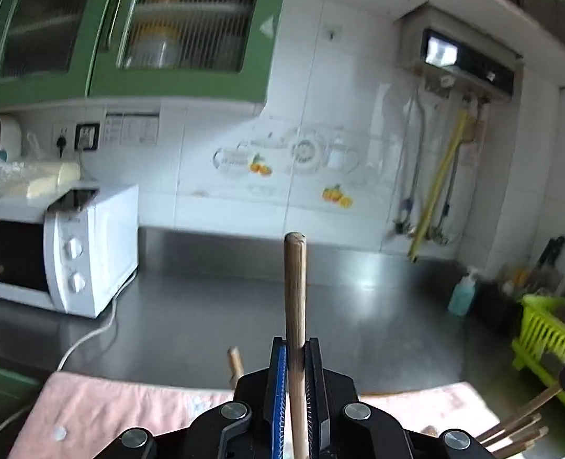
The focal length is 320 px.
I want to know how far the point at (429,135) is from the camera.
94.7 centimeters or so.
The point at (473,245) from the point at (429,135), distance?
About 41.3 centimeters, straight-line.
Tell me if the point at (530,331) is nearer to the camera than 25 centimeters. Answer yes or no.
No.
